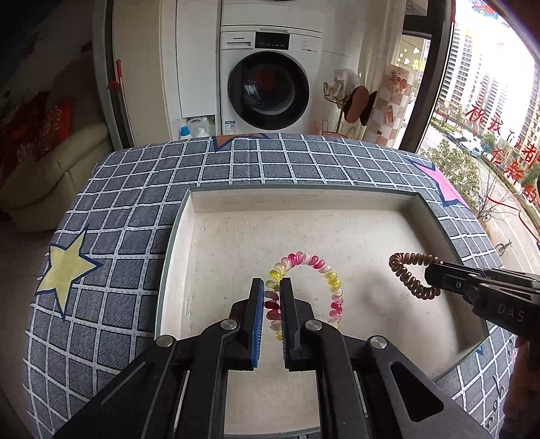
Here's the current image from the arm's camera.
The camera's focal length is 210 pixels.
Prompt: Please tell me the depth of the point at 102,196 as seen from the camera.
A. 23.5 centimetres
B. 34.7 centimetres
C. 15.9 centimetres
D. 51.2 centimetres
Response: A

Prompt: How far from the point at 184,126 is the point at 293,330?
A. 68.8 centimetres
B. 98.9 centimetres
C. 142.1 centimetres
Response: C

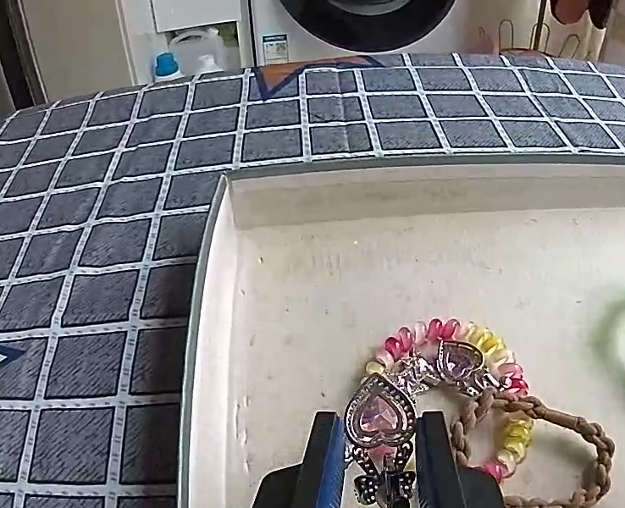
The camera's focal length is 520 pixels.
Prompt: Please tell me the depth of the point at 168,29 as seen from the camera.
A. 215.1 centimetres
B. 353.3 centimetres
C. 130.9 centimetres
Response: C

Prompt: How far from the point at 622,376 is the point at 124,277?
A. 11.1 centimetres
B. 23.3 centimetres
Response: B

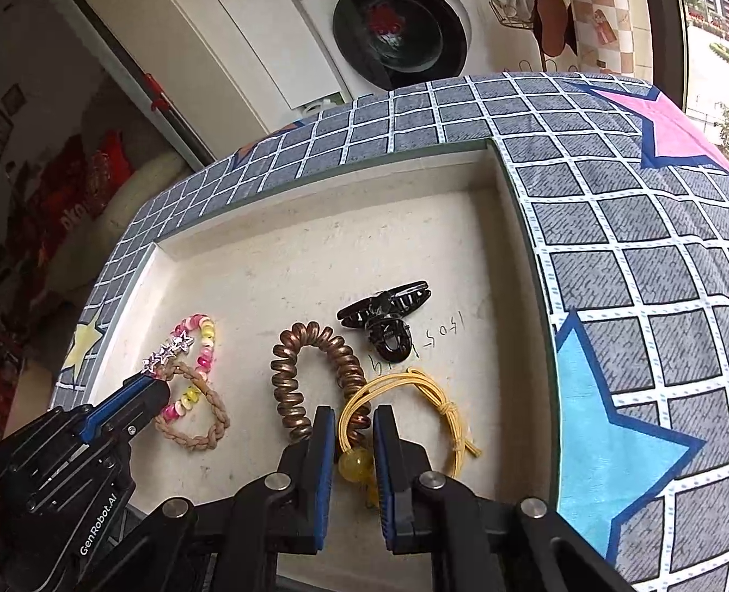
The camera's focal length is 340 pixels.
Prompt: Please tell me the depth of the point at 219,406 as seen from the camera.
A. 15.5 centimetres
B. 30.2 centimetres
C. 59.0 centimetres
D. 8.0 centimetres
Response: A

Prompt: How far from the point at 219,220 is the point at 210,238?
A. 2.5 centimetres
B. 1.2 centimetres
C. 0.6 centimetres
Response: A

